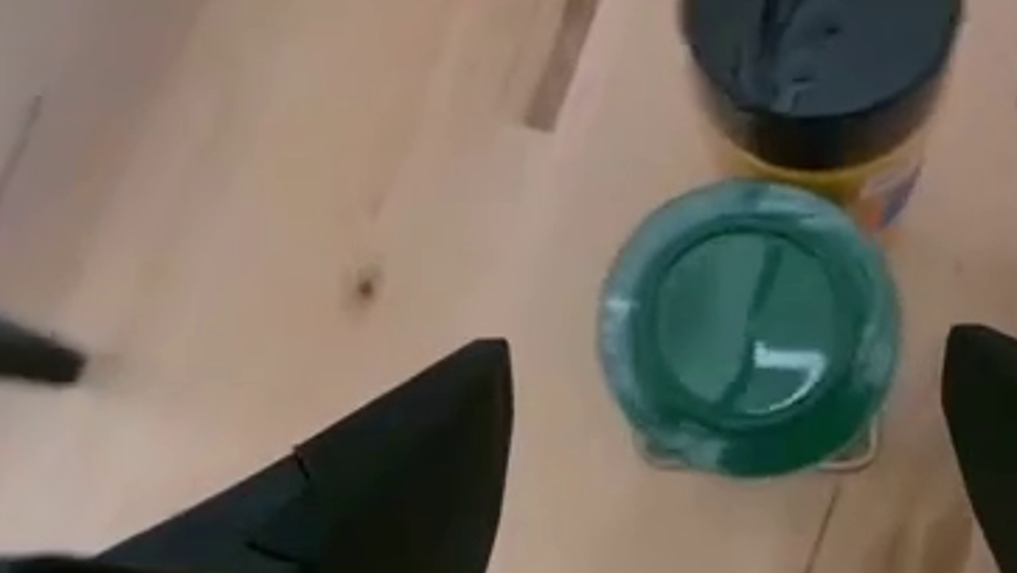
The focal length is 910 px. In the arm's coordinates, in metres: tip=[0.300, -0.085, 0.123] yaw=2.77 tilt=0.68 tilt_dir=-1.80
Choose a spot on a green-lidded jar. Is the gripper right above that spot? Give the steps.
Green-lidded jar: pixel (745, 318)
Spot straight below the gripper: (732, 406)
Gap right in the image ≈ 0.003 m
Gap up in the image ≈ 0.013 m
Image right, in the arm's axes = (cos(yaw), sin(yaw)) = (cos(2.77), sin(2.77)) = (-0.932, 0.363)
Image up, in the arm's axes = (-sin(yaw), cos(yaw)) = (-0.363, -0.932)
Move = gap right × image right + gap up × image up = 0.003 × (-0.932, 0.363) + 0.013 × (-0.363, -0.932) = (-0.008, -0.011) m
New position = tip + move = (0.300, -0.085) + (-0.008, -0.011) = (0.292, -0.096) m
Length of the move = √((-0.008)² + (-0.011)²) = 0.014 m
Lined up (within 0.02 m)? 0.014 < 0.02, so yes
